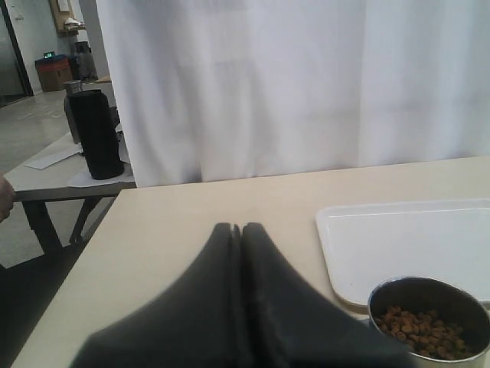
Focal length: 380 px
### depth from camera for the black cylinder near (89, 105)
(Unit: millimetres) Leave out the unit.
815

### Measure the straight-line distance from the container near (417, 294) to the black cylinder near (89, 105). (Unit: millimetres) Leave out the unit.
720

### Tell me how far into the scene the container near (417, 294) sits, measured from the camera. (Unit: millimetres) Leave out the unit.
355

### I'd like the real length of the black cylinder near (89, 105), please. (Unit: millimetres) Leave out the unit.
198

